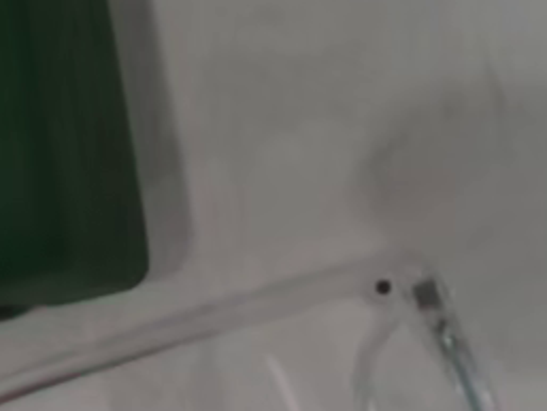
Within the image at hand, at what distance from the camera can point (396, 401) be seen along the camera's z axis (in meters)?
0.244

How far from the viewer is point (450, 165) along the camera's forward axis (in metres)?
0.252

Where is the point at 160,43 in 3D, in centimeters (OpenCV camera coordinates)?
(-2.1, -3.1, 24.5)

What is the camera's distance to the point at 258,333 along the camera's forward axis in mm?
240

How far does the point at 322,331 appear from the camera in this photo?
0.242 meters

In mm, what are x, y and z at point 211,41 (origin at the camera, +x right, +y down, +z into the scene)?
(-12, -32, 247)

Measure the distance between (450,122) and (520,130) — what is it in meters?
0.014

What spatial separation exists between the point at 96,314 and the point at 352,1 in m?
0.079

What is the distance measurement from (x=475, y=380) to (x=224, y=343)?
47 mm

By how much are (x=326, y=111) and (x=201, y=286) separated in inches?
1.64

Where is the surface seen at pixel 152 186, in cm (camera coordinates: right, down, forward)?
(-2.3, -0.4, 24.0)

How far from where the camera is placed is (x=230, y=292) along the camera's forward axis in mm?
240

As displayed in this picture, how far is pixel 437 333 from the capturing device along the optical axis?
247 millimetres

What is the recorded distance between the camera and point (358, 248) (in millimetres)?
246

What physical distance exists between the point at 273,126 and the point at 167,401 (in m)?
0.055

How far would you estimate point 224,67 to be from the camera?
24.6 cm

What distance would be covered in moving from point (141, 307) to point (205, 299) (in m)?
0.012

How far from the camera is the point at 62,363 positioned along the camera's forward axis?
23.2 cm
